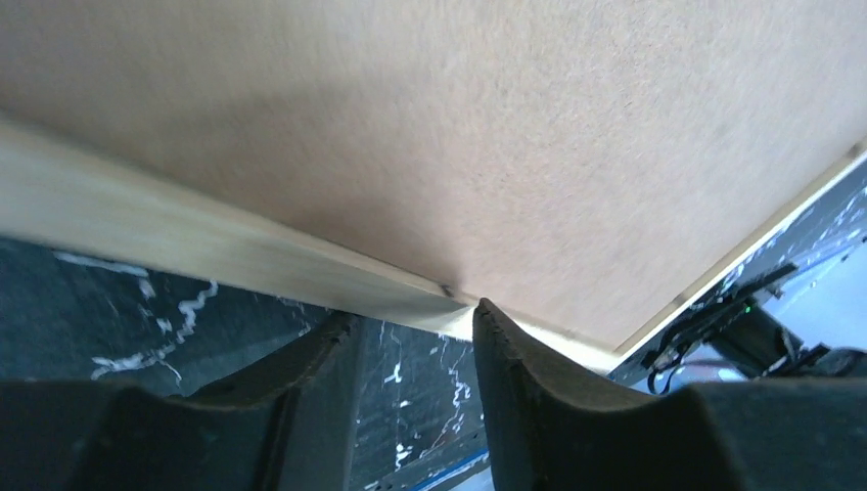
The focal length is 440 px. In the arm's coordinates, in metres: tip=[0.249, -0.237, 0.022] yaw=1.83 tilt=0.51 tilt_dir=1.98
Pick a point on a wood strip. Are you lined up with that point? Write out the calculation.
Wood strip: at (82, 204)
Going straight down, the gripper lands at: (415, 298)
Offset right in the picture ≈ -0.068 m
Offset up in the picture ≈ 0.067 m
Picture right, in the arm's axes = (cos(yaw), sin(yaw)) = (cos(1.83), sin(1.83)) = (-0.256, 0.967)
Picture up, in the arm's axes = (-sin(yaw), cos(yaw)) = (-0.967, -0.256)
Move = offset right * picture right + offset up * picture up = -0.068 * (-0.256, 0.967) + 0.067 * (-0.967, -0.256) = (-0.047, -0.083) m
Target = tip + move = (0.249, -0.237) + (-0.047, -0.083) = (0.202, -0.320) m
Distance to move = sqrt((-0.047)^2 + (-0.083)^2) = 0.095 m
Lined up (within 0.02 m)? 0.095 >= 0.02, so no
